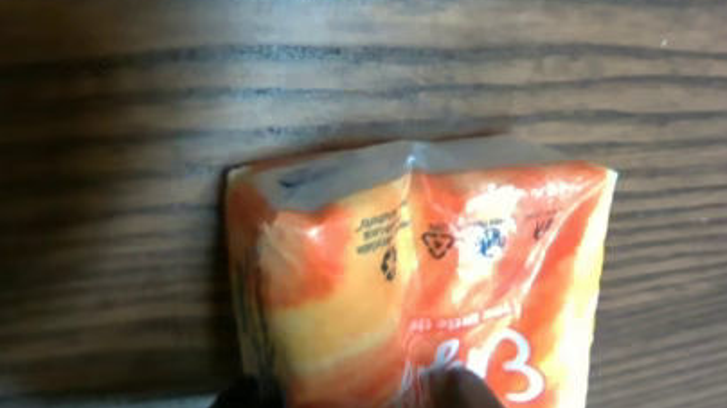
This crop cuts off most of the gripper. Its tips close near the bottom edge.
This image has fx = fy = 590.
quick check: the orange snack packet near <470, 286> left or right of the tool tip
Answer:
right
